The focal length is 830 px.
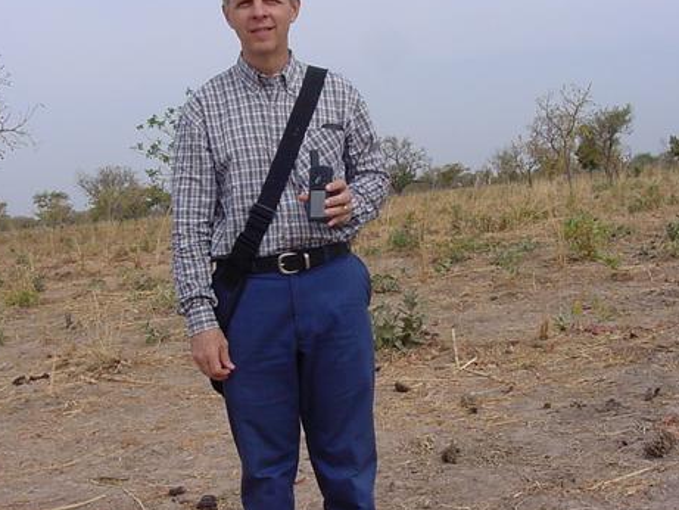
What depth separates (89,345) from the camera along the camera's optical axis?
5624 mm

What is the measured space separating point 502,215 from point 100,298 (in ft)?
18.1

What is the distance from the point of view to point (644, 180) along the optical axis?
55.8ft

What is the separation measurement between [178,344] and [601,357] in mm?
2899

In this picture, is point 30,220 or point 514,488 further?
point 30,220

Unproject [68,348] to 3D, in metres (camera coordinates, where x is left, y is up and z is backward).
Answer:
(1.92, -0.66, -5.84)

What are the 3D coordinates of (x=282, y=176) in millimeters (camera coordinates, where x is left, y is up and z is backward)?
(138, 189, -1975)

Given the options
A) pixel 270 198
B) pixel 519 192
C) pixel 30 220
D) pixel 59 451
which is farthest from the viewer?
pixel 30 220

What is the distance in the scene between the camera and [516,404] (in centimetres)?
400

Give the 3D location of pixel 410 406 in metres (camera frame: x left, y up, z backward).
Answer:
(-0.35, -0.74, -4.14)

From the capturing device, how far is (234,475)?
3479 millimetres

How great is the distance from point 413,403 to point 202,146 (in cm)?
248

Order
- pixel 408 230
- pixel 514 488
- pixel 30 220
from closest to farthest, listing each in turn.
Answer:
1. pixel 514 488
2. pixel 408 230
3. pixel 30 220

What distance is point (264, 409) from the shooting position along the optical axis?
80.7 inches

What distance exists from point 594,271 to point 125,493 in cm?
477

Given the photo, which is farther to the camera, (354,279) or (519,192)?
(519,192)

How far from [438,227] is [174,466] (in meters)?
8.50

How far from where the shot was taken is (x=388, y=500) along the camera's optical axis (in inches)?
123

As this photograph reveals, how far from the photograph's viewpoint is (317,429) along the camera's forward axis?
213 cm

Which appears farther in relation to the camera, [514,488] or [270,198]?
[514,488]

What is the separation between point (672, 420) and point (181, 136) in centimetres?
247

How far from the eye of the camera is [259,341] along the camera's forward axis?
2009 mm

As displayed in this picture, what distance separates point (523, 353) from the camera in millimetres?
4826
